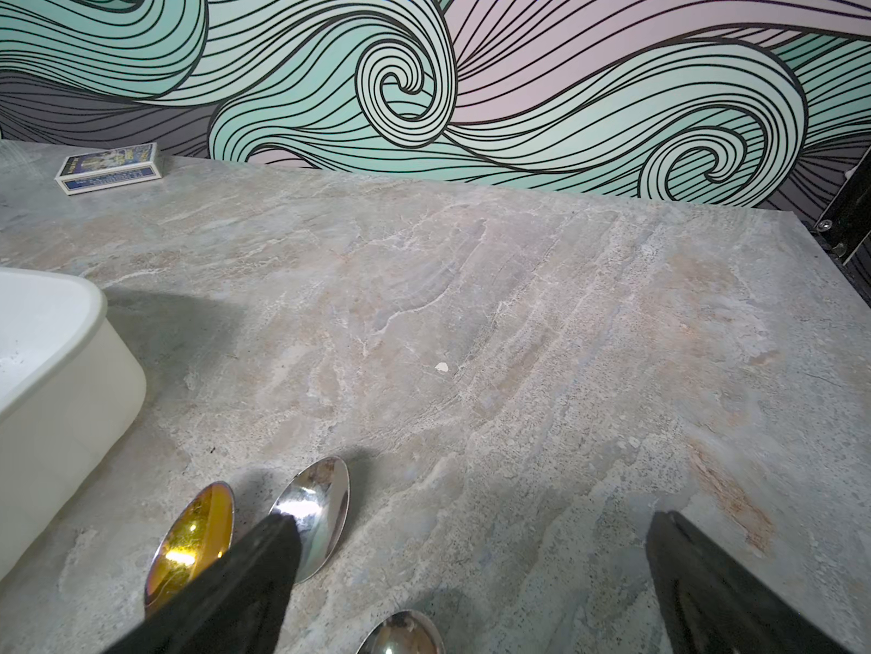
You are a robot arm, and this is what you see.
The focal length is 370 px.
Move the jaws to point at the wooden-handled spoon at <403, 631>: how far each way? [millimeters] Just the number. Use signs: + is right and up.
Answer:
-23, -75
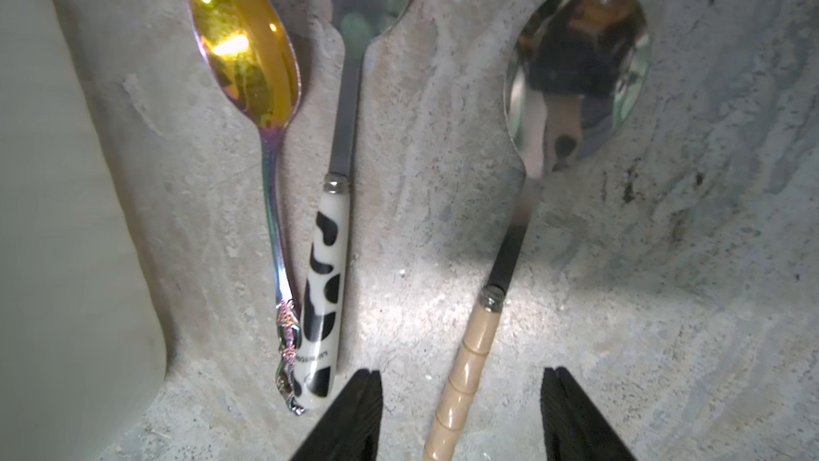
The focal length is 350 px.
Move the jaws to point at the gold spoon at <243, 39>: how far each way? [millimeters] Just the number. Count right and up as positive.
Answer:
-61, 80
